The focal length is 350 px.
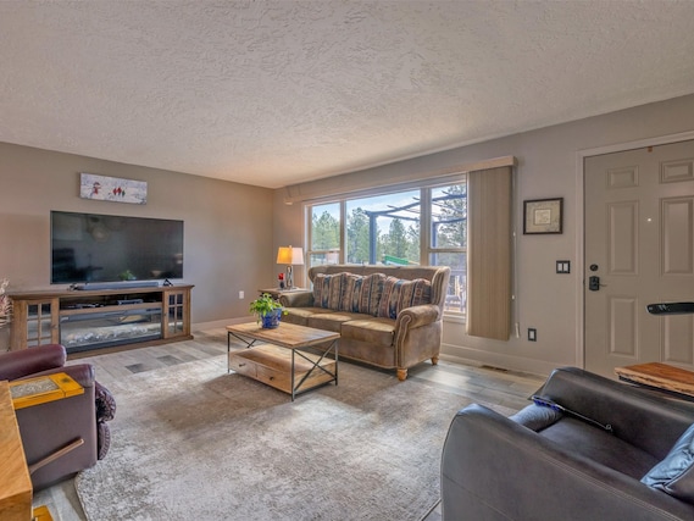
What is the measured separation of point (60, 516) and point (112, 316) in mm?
3205

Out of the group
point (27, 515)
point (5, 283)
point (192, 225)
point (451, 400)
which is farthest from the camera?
point (192, 225)

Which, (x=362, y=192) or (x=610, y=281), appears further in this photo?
(x=362, y=192)

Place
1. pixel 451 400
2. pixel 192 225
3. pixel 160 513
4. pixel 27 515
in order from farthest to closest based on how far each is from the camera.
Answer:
pixel 192 225
pixel 451 400
pixel 160 513
pixel 27 515

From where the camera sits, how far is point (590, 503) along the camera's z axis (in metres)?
0.86

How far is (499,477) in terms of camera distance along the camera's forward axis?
3.40 ft

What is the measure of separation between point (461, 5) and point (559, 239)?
234 cm

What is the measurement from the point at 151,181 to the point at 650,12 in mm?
5281

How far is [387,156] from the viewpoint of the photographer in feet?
14.4

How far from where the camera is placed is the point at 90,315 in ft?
13.5

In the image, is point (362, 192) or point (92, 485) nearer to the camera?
point (92, 485)

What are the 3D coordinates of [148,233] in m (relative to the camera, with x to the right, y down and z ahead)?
(-2.65, -0.36, 4.75)

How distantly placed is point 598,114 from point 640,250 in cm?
122

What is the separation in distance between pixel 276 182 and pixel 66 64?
12.0 feet

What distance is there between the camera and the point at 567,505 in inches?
35.4

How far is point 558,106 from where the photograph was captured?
9.54ft

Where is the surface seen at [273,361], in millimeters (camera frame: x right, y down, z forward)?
(-646, 900, 3147)

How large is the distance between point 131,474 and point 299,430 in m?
0.92

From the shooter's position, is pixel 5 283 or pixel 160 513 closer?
pixel 160 513

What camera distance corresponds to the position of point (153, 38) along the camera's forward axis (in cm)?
204

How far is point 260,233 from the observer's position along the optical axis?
6239 millimetres

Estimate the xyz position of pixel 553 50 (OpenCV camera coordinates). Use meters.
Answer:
(1.25, -1.27, 2.12)

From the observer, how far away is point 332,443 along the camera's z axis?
6.98 feet
